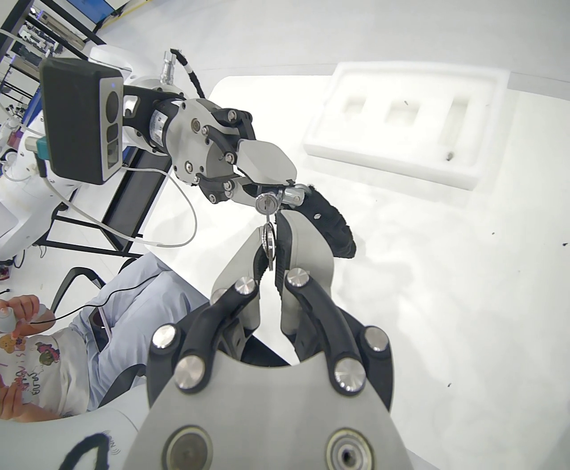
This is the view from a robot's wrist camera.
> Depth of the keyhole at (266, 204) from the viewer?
16.4 cm
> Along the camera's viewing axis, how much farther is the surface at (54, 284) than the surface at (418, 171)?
171.7 cm
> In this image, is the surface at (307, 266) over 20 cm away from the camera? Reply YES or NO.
NO
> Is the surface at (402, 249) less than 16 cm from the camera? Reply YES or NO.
NO
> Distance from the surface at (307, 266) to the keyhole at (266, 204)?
7.8 cm
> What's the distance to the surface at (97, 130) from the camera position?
12.1 cm
